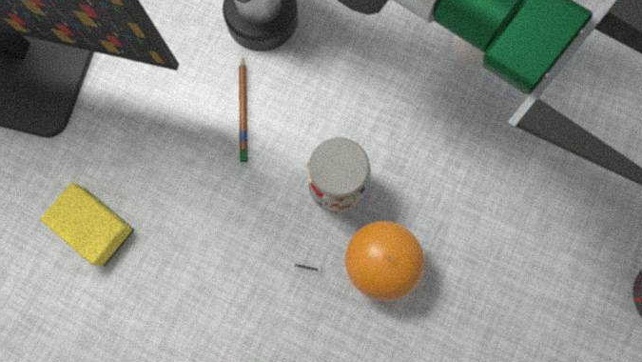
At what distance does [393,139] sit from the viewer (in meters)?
0.601

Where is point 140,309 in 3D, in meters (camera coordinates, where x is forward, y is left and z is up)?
(0.558, 0.210, -0.148)

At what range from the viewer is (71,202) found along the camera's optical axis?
553 millimetres

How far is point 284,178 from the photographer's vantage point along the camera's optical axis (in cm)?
59.1

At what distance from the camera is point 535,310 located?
557mm

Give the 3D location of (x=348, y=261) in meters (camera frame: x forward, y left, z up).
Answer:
(0.515, -0.028, -0.084)

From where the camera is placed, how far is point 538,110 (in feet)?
1.126

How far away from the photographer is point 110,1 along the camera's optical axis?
0.379 meters

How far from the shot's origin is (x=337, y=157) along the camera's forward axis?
19.51 inches

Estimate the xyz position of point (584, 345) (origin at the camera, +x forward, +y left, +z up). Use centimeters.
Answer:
(54.9, -28.6, -17.9)

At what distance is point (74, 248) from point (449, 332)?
0.431 m

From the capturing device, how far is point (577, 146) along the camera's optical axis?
342 millimetres

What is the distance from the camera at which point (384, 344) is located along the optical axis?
0.549 m
